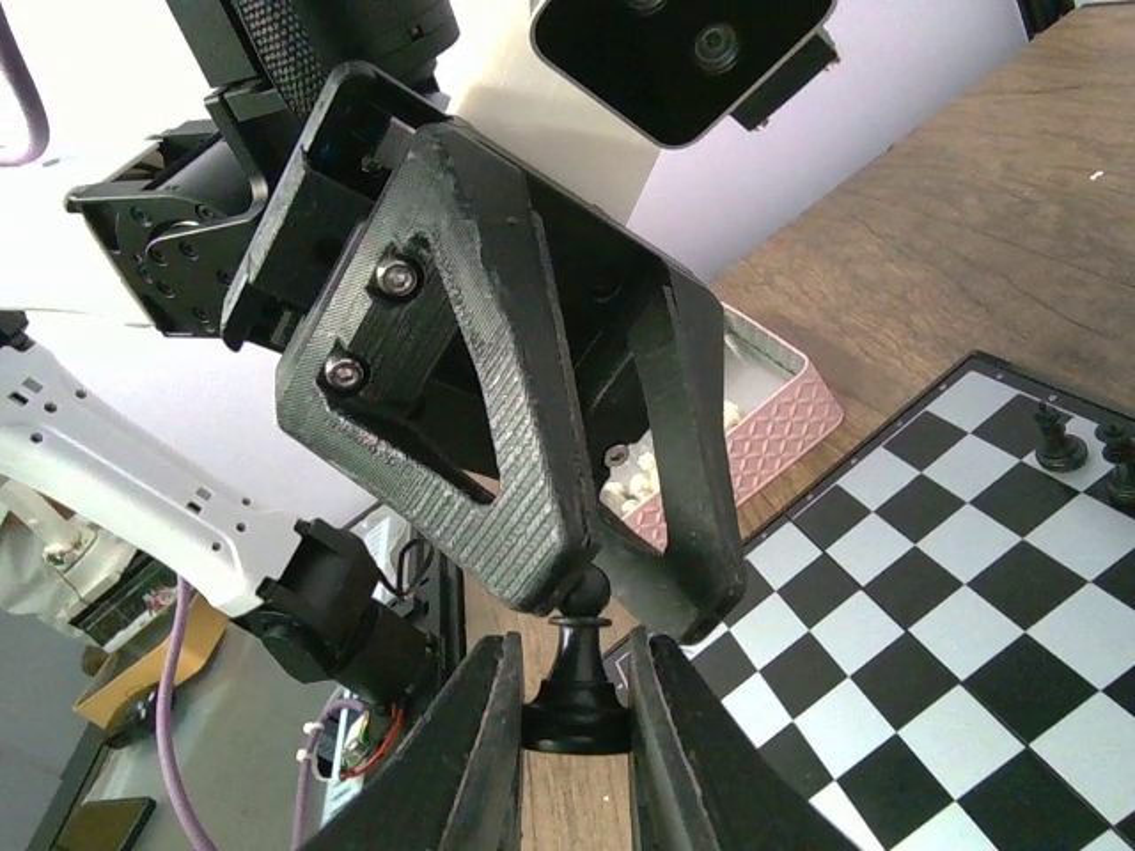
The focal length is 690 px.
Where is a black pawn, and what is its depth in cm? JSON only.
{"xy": [577, 692], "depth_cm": 8.9}
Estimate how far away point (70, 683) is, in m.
0.993
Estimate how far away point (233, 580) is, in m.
0.422
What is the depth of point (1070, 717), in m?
0.245
